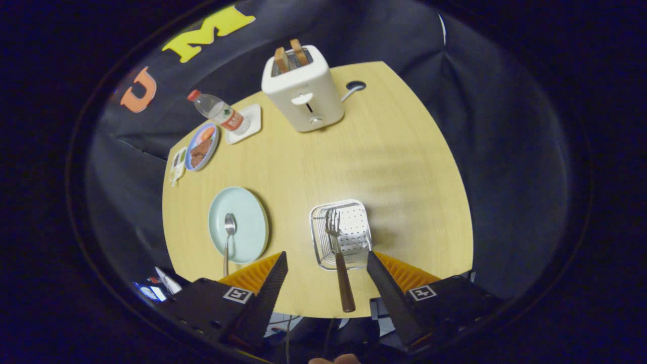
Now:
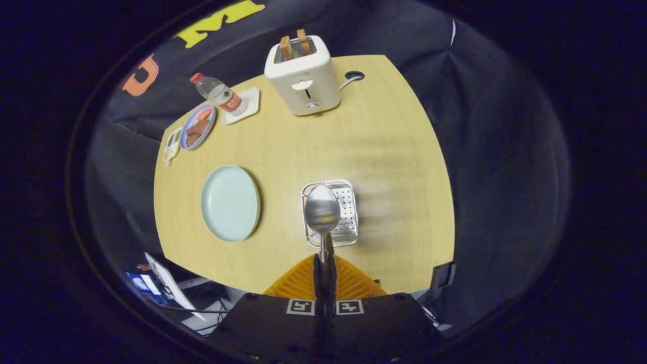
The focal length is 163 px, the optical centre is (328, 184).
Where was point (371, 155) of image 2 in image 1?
[381, 168]
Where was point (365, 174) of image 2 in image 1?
[376, 188]
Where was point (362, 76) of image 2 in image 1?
[363, 85]
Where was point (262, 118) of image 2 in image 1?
[266, 136]
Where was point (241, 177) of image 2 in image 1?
[248, 199]
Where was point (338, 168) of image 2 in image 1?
[348, 184]
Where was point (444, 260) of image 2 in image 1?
[463, 269]
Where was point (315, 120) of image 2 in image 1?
[320, 135]
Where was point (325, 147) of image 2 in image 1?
[333, 163]
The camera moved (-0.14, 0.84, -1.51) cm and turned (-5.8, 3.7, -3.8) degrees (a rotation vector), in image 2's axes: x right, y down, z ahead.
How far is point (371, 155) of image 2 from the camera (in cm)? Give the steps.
Same point in image 1: (381, 168)
Lens distortion: small
Without the rotation = (381, 168) rotated by (5.8, -3.7, 3.8) degrees = (372, 155)
Disparity in x = 372 - 371 = 1 px, too small to triangulate
Depth ≈ 33.2 cm
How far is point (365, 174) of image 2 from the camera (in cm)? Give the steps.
Same point in image 1: (376, 188)
Lens distortion: small
Without the rotation = (376, 188) rotated by (5.8, -3.7, 3.8) degrees = (365, 174)
Disparity in x = 365 - 365 = 0 px, too small to triangulate
Depth ≈ 32.7 cm
